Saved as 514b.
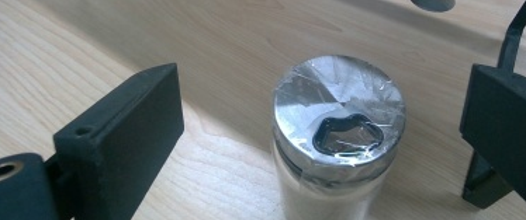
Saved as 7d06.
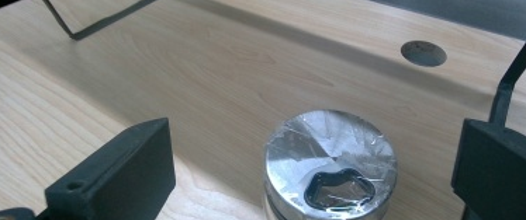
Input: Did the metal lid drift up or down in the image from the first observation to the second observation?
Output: Down.
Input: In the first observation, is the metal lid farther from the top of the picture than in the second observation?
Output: No.
